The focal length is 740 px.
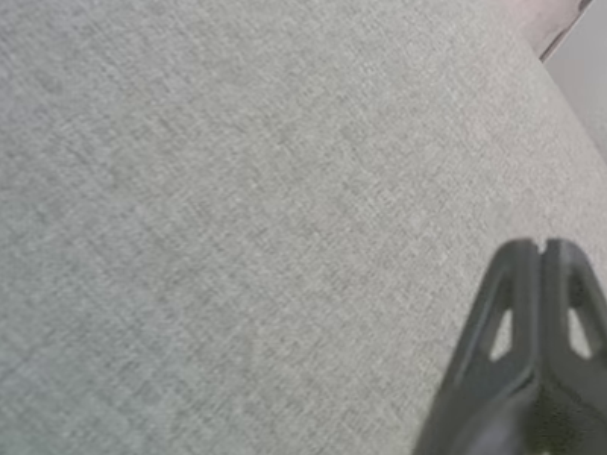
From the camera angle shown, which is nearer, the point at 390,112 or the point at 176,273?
the point at 176,273

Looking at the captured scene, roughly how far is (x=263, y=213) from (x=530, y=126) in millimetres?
172

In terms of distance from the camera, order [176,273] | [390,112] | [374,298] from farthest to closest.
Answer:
[390,112] > [374,298] > [176,273]

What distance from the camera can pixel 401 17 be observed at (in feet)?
0.888

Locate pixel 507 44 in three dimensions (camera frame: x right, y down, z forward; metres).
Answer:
(0.096, -0.090, 0.349)

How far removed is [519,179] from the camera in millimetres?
283

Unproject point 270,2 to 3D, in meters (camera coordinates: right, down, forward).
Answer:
(-0.009, -0.064, 0.222)

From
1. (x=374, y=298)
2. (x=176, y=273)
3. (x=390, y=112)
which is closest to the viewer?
(x=176, y=273)

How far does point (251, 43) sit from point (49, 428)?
0.110 meters

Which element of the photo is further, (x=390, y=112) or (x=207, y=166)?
(x=390, y=112)

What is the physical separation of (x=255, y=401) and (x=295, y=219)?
4.8 centimetres

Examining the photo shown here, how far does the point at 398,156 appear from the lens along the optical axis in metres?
0.231

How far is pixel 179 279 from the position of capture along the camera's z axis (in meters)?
0.166

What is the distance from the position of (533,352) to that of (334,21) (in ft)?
0.590

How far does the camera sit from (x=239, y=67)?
0.202 meters

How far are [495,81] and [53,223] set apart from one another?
0.207 metres

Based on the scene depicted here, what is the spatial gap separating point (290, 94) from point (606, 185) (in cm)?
23.2

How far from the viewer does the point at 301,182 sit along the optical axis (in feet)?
0.653

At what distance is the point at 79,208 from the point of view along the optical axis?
0.521 feet

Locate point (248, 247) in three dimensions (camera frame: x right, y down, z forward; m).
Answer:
(-0.012, 0.004, 0.180)

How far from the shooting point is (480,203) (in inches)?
9.94

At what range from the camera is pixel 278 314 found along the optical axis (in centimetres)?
17.8
